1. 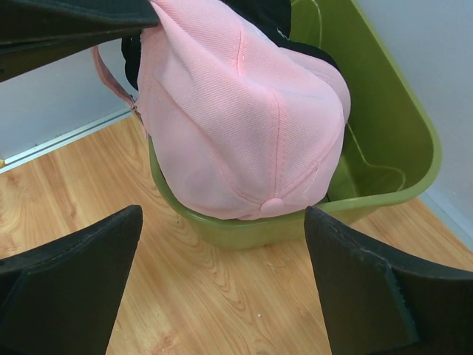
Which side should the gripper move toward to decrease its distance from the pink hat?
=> Right
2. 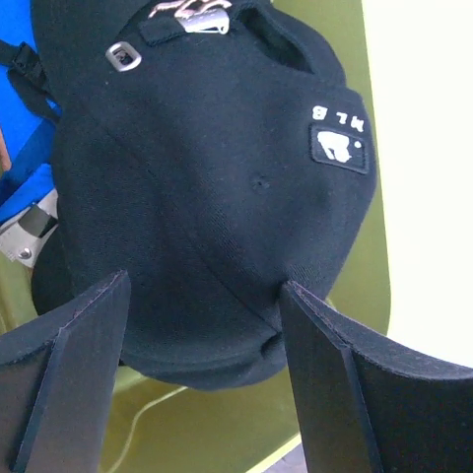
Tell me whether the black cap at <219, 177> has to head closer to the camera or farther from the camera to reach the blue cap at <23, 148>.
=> Farther
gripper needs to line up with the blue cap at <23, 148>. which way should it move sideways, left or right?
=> Left
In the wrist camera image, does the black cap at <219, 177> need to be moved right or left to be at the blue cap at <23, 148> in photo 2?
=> Left
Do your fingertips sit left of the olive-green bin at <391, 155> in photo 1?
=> Yes
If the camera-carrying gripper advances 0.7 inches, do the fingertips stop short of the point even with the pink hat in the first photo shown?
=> Yes
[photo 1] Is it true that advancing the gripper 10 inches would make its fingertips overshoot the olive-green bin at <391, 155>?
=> Yes
